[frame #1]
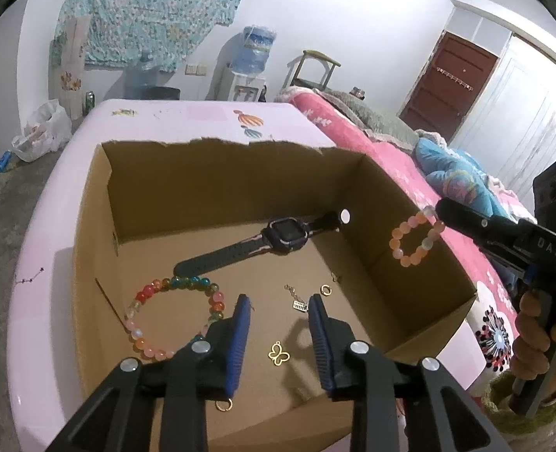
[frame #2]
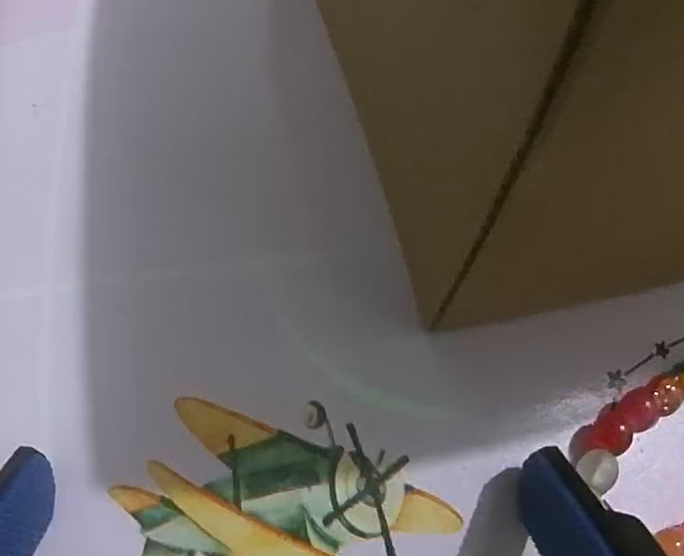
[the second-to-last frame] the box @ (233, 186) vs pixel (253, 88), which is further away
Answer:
Pixel (253, 88)
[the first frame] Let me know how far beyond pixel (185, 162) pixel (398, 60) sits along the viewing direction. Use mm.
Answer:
1711 mm
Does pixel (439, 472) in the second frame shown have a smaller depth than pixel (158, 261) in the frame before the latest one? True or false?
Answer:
True
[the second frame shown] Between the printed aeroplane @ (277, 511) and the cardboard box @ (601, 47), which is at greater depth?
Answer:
The printed aeroplane
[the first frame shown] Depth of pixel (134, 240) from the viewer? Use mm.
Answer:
216 mm
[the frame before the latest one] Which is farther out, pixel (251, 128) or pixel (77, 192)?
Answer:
Pixel (251, 128)
